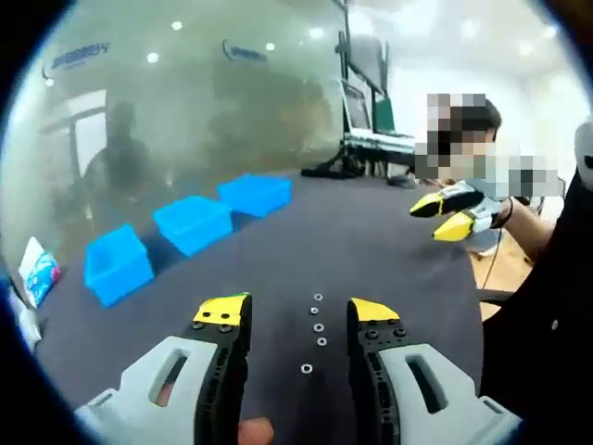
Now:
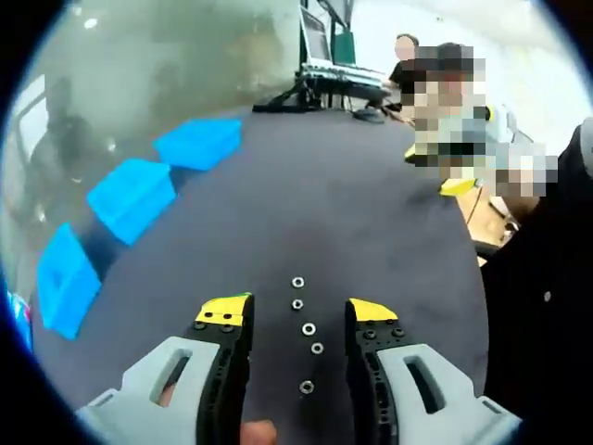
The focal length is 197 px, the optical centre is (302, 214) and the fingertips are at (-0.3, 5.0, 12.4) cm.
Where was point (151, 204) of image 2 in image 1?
[210, 230]
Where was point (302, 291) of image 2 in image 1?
[320, 304]
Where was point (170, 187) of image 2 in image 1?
[229, 223]
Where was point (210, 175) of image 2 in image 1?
[263, 221]
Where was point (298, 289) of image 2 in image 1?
[318, 302]
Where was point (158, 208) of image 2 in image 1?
[216, 236]
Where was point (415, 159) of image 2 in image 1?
[429, 210]
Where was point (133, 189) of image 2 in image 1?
[196, 216]
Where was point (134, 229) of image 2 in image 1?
[193, 246]
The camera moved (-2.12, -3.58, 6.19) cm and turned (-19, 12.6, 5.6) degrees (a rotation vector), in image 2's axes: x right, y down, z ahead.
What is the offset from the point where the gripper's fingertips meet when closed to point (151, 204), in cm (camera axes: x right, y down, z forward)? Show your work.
Same point in image 1: (210, 230)
Lens distortion: too large to triangulate
Depth by eye: about 20.8 cm
Right of the camera: about -20.4 cm
Down from the camera: about -1.4 cm
From the fingertips = (right, down, depth) - fingertips = (-20.4, -1.4, 20.8) - (-0.3, 5.0, 12.4) = (-20.1, -6.4, 8.4) cm
Between the fingers? no
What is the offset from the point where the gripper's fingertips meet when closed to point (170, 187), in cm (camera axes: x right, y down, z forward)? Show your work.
Same point in image 1: (229, 223)
Lens distortion: too large to triangulate
Depth by eye: about 23.8 cm
Right of the camera: about -19.1 cm
Down from the camera: about -3.9 cm
From the fingertips = (right, down, depth) - fingertips = (-19.1, -3.9, 23.8) - (-0.3, 5.0, 12.4) = (-18.8, -8.9, 11.4) cm
Between the fingers? no
